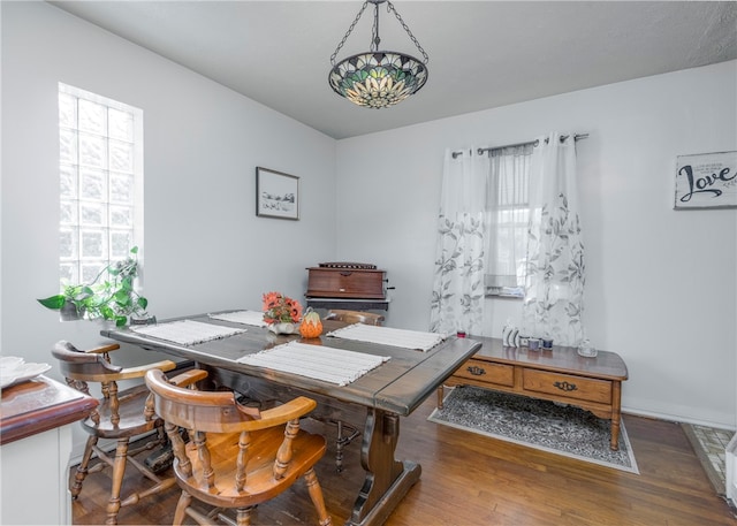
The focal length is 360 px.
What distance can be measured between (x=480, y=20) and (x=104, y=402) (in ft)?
9.72

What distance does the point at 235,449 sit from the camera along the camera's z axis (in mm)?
1464

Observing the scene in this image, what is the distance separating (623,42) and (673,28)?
0.79ft

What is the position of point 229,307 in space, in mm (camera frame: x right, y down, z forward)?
(-1177, 381, 3049)

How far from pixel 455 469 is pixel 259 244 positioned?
94.5 inches

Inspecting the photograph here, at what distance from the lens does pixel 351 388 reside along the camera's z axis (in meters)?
1.30

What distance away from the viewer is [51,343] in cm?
205

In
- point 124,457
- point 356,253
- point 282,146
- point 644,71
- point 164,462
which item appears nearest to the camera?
point 124,457

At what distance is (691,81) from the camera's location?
8.64ft

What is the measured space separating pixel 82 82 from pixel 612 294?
4.01 m

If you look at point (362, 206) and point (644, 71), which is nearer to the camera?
point (644, 71)

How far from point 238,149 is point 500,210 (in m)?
2.40

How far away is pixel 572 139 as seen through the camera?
295 centimetres

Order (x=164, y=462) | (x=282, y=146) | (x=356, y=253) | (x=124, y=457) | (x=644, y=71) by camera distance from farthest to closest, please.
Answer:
(x=356, y=253)
(x=282, y=146)
(x=644, y=71)
(x=164, y=462)
(x=124, y=457)

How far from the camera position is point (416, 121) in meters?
3.69

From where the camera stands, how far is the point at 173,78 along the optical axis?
2.61 m

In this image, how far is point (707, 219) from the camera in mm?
2621

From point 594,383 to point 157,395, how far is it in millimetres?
2523

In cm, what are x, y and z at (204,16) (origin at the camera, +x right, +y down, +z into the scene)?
(-95, -143, 209)

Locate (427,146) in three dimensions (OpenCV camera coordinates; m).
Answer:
(0.61, -1.20, 3.71)

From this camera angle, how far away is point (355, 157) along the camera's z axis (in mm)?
4184

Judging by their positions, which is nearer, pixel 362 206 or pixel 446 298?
pixel 446 298

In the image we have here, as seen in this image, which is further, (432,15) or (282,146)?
(282,146)
